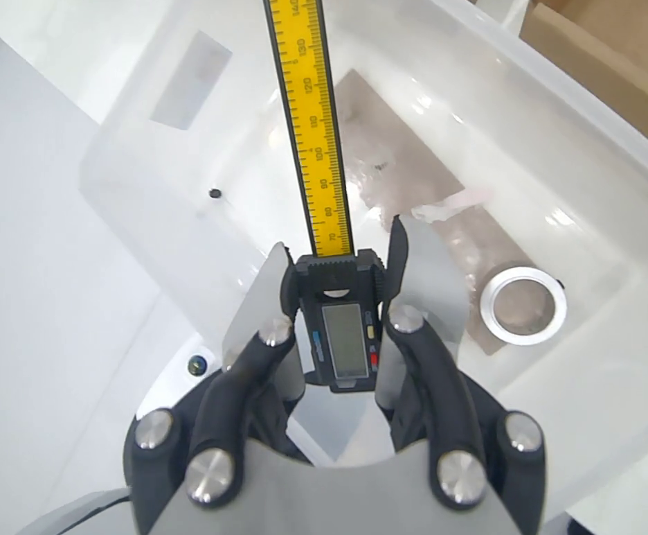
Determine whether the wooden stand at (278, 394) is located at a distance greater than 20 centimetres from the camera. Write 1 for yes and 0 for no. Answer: I can't tell, because I don't see any wooden stand.
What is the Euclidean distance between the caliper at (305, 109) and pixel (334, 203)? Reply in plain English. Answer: Straight line: 2.9 centimetres.
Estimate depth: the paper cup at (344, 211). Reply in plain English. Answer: I can't tell, because I don't see any paper cup.
